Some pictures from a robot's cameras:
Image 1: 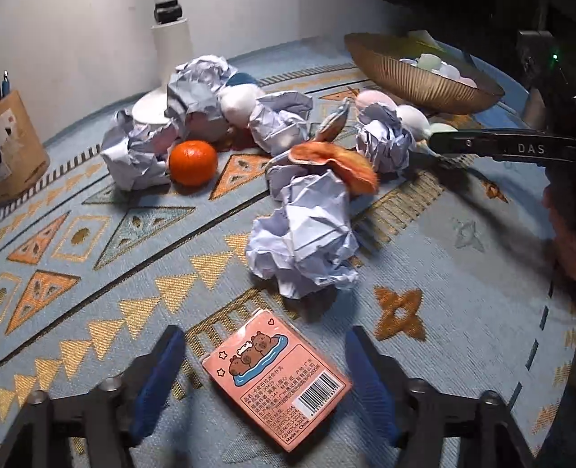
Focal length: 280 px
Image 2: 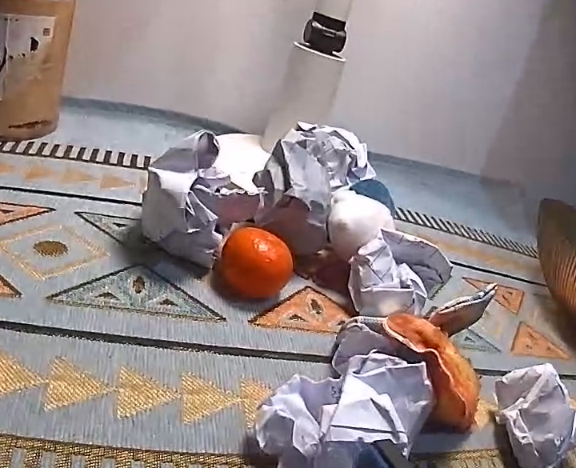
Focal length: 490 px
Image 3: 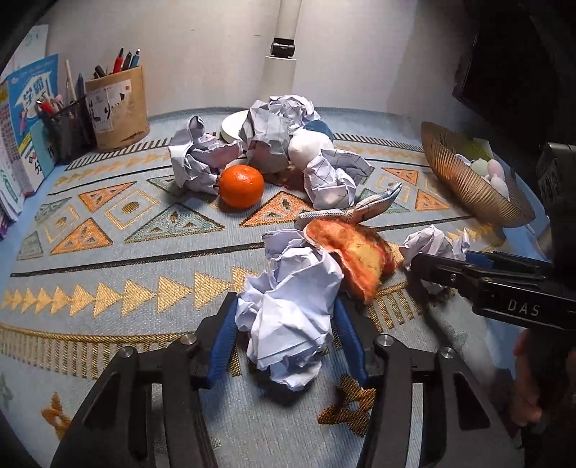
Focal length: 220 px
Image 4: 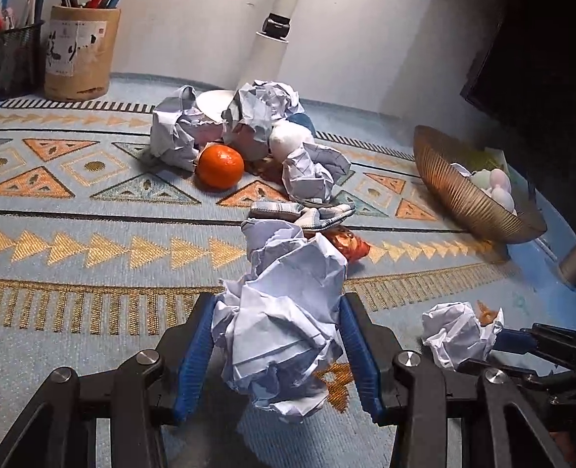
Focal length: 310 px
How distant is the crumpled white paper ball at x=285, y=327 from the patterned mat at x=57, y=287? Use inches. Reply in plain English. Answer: About 5.2 inches, straight-line.
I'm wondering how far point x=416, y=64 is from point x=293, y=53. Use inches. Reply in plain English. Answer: Best guess: 10.1 inches.
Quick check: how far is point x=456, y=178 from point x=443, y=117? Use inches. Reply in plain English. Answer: About 14.9 inches, straight-line.
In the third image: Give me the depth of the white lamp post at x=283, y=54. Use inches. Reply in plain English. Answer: Close to 9.0 inches.
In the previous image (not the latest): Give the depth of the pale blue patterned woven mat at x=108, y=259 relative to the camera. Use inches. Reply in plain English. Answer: Estimated at 5.3 inches.
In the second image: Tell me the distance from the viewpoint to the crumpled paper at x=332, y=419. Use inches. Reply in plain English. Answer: It's about 5.9 inches away.
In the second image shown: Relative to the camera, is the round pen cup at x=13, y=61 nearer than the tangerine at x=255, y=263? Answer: no
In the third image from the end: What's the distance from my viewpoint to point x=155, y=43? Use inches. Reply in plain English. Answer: Point x=155, y=43 sits about 16.6 inches away.
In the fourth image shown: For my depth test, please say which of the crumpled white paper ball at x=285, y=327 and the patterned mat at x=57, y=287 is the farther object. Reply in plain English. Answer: I'd go with the patterned mat.
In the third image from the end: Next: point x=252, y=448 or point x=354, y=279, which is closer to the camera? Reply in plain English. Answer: Pretty sure it's point x=252, y=448.
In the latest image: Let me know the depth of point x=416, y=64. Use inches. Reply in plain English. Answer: The depth is 19.3 inches.
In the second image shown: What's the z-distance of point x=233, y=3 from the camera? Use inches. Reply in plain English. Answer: 16.6 inches or so.
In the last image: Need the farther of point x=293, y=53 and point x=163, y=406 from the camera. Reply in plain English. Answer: It would be point x=293, y=53.
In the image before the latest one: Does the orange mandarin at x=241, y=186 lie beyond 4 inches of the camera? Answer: yes
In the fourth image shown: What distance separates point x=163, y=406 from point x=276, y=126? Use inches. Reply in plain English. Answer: The distance is about 10.3 inches.
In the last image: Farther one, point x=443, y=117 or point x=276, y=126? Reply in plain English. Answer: Point x=443, y=117 is the farther one.
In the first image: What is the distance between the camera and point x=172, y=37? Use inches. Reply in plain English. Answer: It's roughly 9.9 inches from the lens.
